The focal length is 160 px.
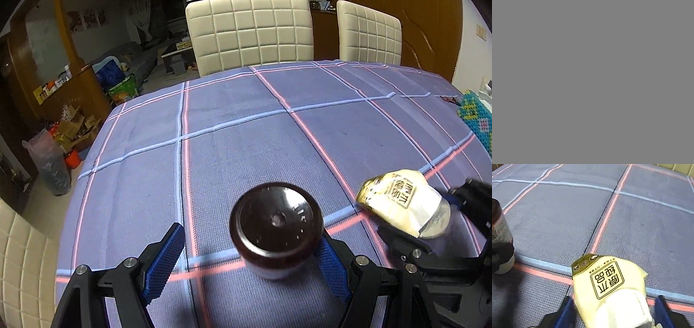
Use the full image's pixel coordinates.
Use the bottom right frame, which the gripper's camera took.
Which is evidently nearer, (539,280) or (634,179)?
(539,280)

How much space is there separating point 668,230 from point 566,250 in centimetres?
13.1

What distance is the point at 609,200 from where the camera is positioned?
0.23 meters

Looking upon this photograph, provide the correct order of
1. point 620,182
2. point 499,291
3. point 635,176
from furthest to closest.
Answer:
point 635,176 → point 620,182 → point 499,291

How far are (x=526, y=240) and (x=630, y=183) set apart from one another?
204 millimetres

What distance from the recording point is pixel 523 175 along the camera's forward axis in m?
0.30

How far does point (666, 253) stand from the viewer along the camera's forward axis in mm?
169

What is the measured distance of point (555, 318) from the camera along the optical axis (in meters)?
0.09

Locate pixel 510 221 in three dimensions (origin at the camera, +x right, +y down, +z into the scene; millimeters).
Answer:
(-113, -35, 202)

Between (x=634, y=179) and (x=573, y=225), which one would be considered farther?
(x=634, y=179)

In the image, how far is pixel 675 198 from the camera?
256 millimetres

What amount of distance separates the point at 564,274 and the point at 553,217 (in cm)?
8.9

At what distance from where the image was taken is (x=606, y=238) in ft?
0.59

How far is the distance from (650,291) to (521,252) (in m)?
0.14

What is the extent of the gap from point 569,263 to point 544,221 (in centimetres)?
7.6

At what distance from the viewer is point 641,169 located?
0.33 metres

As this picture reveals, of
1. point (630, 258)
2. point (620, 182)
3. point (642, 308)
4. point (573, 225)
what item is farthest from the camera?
point (620, 182)

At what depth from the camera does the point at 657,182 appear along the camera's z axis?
0.962ft

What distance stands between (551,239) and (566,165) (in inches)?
9.05

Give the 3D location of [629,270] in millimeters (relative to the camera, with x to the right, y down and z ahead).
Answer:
(24, 16, 104)

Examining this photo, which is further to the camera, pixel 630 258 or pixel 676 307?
pixel 630 258

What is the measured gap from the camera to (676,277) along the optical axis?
0.485 feet

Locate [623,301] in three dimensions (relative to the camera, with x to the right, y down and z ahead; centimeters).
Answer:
(1.8, 3.3, 9.3)
